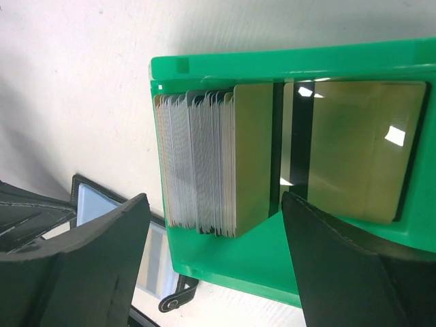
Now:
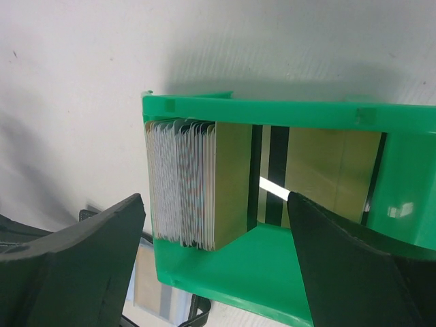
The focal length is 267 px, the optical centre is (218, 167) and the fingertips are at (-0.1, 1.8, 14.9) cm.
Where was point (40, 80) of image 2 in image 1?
[25, 36]
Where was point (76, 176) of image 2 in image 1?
[65, 142]
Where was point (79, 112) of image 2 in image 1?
[66, 72]
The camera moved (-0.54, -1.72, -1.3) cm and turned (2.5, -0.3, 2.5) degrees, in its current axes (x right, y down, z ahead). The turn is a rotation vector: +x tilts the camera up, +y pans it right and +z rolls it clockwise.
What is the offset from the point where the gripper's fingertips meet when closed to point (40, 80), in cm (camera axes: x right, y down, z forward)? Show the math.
Same point in image 1: (25, 36)
Lens distortion: small
With the camera's turn undone = (25, 36) rotated by (-2.5, 0.3, -2.5) degrees = (26, 59)
Shift in y = 59 − 80 = -21 px
Pixels from centre = 59 − 167 = -108 px
Depth = (focal length × move down − pixels from centre × move ahead) / shift = (267 × (-1.72) − (-108) × (-1.3)) / (-21) = (-459.24 − 140.4) / (-21) = -599.64 / (-21) = 28.6 cm
Right of the camera ≈ -19.4 cm
Down from the camera ≈ -9.4 cm
Offset = (right, down, depth) − fingertips = (-19.4, -9.4, 28.6) − (-0.1, 1.8, 14.9) = (-19.3, -11.2, 13.7) cm
Between the fingers? no
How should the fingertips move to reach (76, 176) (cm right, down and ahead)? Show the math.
Same point in image 1: (65, 142)
Lens distortion: small
With the camera's turn undone = (65, 142) rotated by (-2.5, 0.3, -2.5) degrees = (67, 160)
Shift in y = 160 − 176 = -16 px
Pixels from centre = 160 − 167 = -7 px
Depth = (focal length × move down − pixels from centre × move ahead) / shift = (267 × (-1.72) − (-7) × (-1.3)) / (-16) = (-459.24 − 9.1) / (-16) = -468.34 / (-16) = 29.3 cm
Right of the camera ≈ -15.8 cm
Down from the camera ≈ 1.0 cm
Offset = (right, down, depth) − fingertips = (-15.8, 1.0, 29.3) − (-0.1, 1.8, 14.9) = (-15.7, -0.8, 14.4) cm
Between the fingers? no
